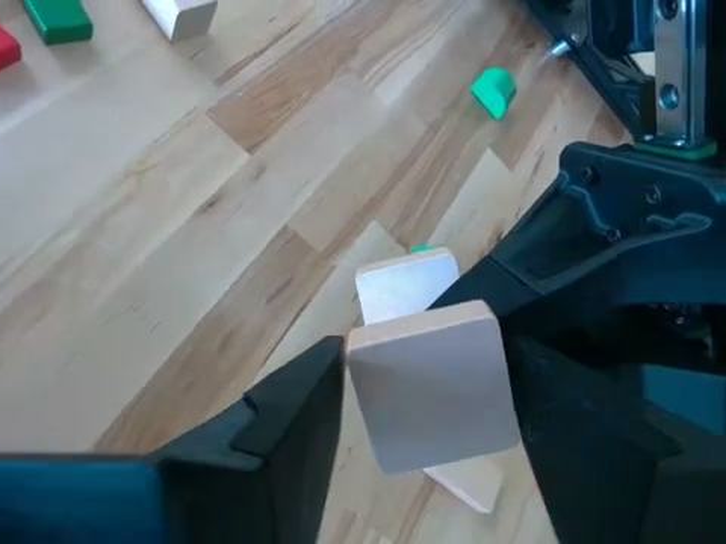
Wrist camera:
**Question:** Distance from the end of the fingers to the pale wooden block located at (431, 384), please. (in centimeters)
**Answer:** 1.2 cm

